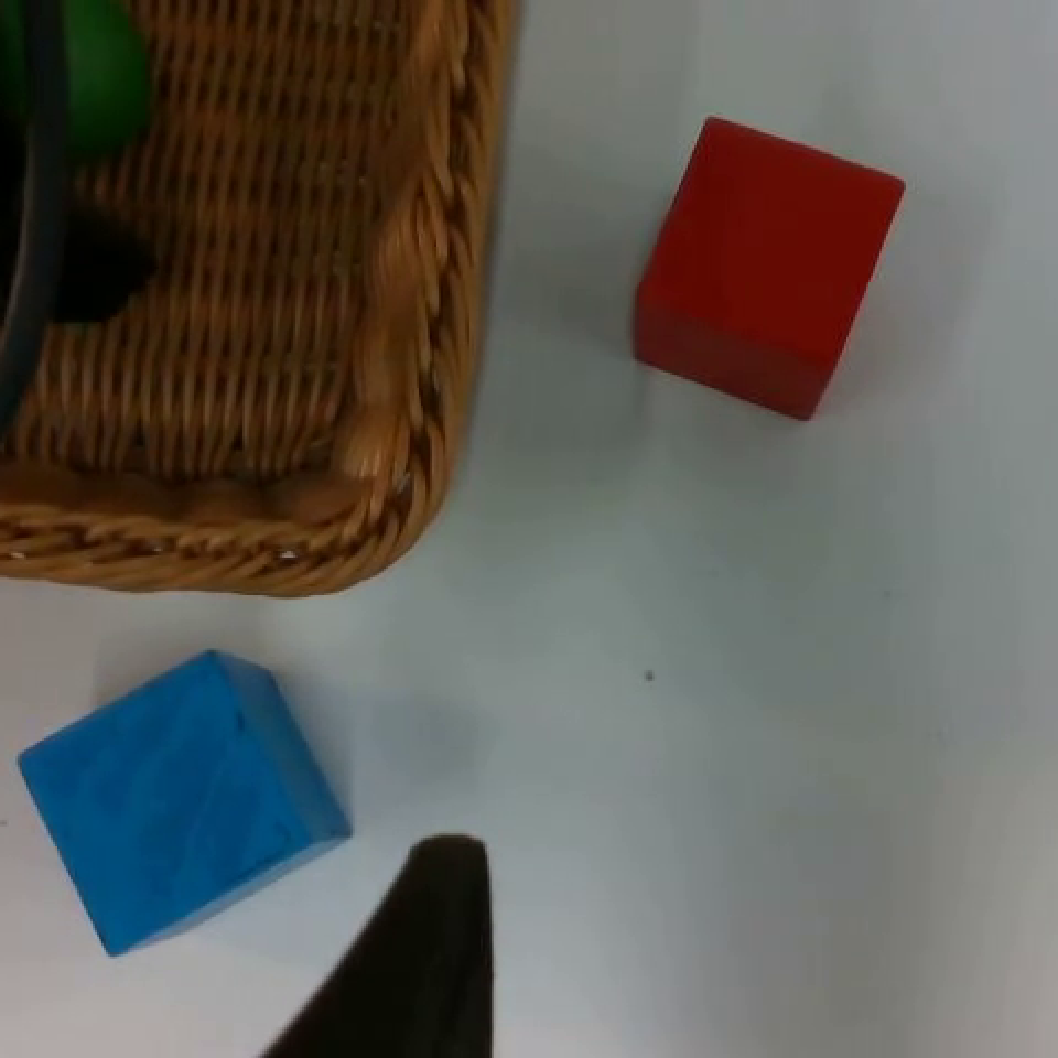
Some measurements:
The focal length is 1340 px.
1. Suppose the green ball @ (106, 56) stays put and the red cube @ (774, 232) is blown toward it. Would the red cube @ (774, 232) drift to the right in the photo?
no
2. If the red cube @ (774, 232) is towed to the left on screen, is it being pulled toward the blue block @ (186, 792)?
yes
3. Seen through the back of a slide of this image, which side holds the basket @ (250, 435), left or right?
right
